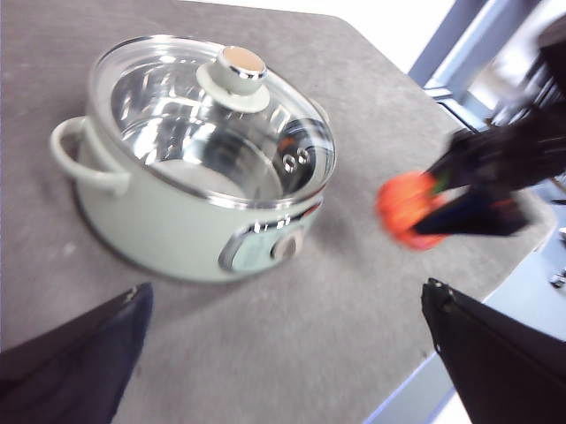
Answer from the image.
Determine the left-right offset of the pot at pixel (x=190, y=185) from the fingertips. I need it in millimetres. 76 mm to the left
